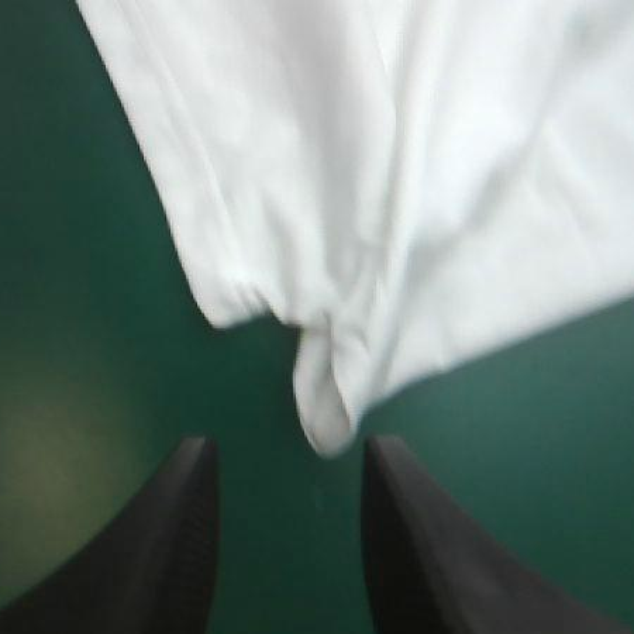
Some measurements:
does the gripper need to shift left to line up with the T-shirt at x=448, y=183
(1) Yes
(2) No

(2)

Measured only along the gripper's pointing direction, how far away from the fingertips is the T-shirt at x=448, y=183?
(1) 0.231 m
(2) 0.150 m
(3) 0.354 m
(4) 0.098 m

(2)

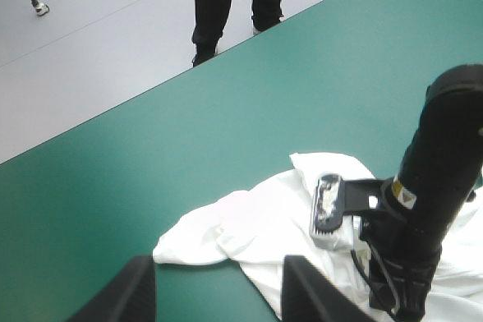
does the gripper need to shift left to line up with the T-shirt at x=246, y=226
(1) Yes
(2) No

(2)

Measured only along the gripper's pointing direction, how far away from the fingertips is the T-shirt at x=246, y=226?
(1) 0.197 m
(2) 0.053 m
(3) 0.380 m
(4) 0.102 m

(3)

